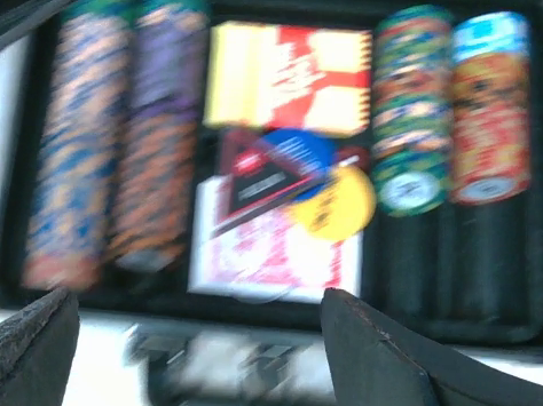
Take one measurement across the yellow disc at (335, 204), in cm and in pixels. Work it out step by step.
Real size ≈ 3.1 cm
Endpoints: (323, 190), (359, 231)
Size in the image = √((359 - 323)² + (231 - 190)²) = 55 px
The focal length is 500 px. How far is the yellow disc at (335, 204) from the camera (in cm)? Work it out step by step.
Depth = focal length × real size / size in the image = 500 × 3.1 / 55 = 28.2 cm
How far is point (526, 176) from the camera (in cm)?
28.0
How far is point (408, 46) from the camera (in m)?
0.289
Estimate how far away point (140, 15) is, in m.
0.304
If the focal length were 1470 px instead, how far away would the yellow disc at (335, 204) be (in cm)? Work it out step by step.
Depth = focal length × real size / size in the image = 1470 × 3.1 / 55 = 82.9 cm
